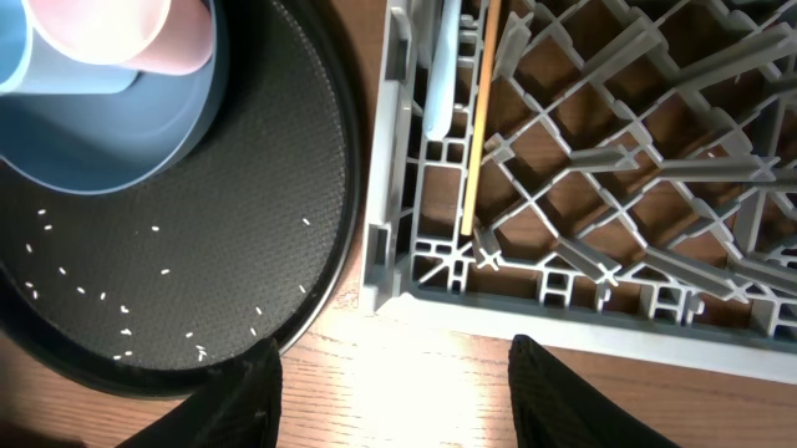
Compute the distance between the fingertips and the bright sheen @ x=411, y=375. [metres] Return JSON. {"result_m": 0.219}
